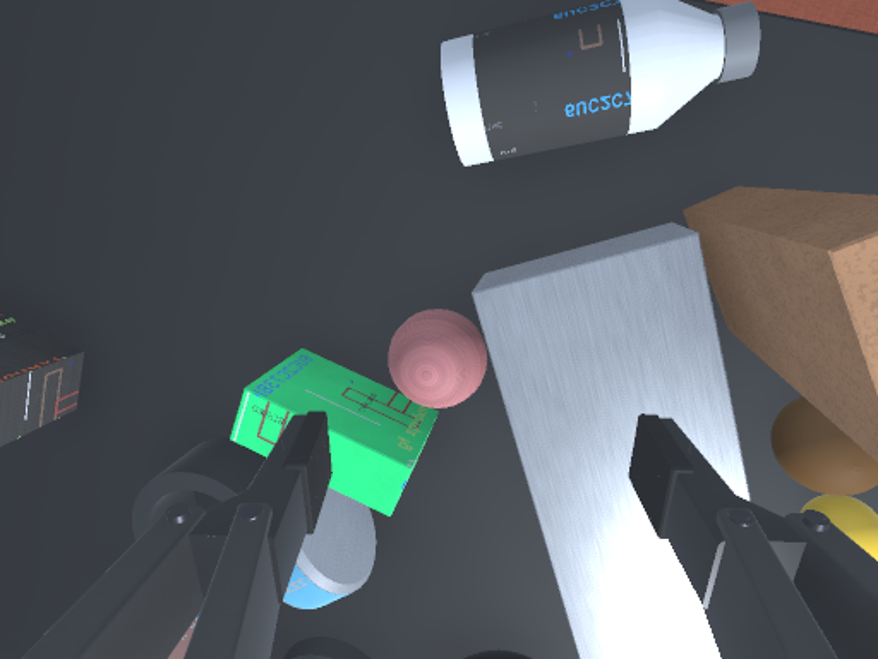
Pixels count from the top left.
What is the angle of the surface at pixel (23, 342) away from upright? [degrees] 0 degrees
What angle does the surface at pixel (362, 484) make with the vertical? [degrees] 90 degrees
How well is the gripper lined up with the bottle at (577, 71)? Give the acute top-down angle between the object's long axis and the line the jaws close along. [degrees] 11 degrees
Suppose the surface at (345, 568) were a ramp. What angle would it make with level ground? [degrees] 90 degrees
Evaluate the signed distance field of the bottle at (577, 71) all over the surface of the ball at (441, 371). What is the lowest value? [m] 0.08 metres
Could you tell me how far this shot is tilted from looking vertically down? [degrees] 20 degrees
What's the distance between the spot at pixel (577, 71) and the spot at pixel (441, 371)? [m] 0.15 metres
